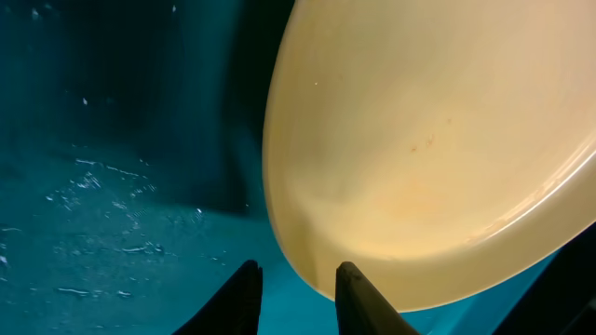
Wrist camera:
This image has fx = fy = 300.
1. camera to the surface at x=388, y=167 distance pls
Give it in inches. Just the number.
4.5
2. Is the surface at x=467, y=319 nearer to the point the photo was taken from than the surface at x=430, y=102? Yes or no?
No
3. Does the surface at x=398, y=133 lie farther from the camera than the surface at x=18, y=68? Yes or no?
Yes
